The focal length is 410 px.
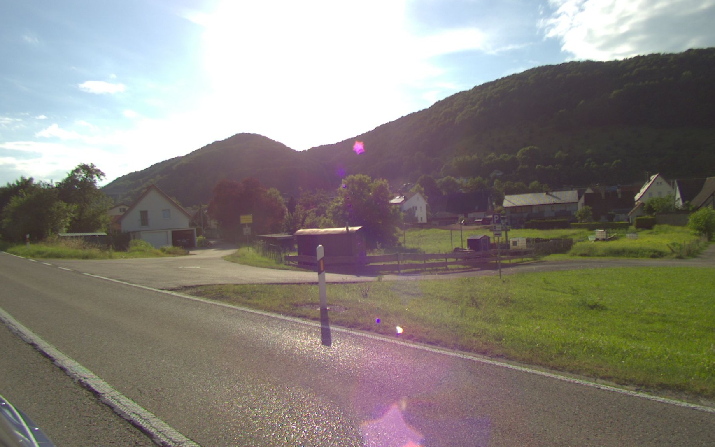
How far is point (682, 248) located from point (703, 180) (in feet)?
204

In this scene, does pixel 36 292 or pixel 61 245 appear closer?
pixel 36 292

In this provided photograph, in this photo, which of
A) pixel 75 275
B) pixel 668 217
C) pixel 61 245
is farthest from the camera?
pixel 668 217

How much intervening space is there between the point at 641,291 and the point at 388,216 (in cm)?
3531

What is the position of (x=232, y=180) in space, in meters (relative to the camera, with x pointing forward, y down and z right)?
(64.64, -6.62, -19.79)

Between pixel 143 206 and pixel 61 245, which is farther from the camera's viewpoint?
pixel 143 206

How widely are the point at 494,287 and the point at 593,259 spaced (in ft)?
71.7

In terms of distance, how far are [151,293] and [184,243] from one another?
42532 millimetres

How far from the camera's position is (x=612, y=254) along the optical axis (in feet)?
109

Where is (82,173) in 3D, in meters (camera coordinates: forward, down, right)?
(40.47, -4.87, -27.40)

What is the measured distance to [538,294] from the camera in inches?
450

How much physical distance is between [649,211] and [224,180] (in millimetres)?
75838

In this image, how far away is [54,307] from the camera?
25.2 feet

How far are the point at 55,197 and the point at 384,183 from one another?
32131 millimetres

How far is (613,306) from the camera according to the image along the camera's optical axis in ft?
30.9

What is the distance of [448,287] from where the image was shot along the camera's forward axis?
12.5 metres

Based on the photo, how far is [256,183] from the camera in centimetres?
6174

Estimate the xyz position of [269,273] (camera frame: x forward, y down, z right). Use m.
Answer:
(15.77, 1.87, -3.38)

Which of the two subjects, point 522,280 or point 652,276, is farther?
point 652,276

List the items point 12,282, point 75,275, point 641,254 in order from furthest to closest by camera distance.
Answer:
1. point 641,254
2. point 75,275
3. point 12,282

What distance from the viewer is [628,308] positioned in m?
9.39

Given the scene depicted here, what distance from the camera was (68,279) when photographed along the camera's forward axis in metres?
11.8

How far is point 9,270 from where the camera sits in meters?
14.7
